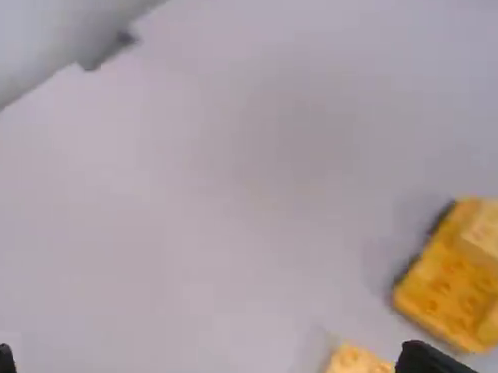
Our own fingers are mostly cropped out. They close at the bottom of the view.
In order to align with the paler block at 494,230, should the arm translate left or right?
right
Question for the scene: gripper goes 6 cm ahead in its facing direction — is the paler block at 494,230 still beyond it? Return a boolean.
True
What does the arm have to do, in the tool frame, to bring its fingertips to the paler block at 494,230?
16.3 cm right, 2.8 cm down, 12.6 cm forward
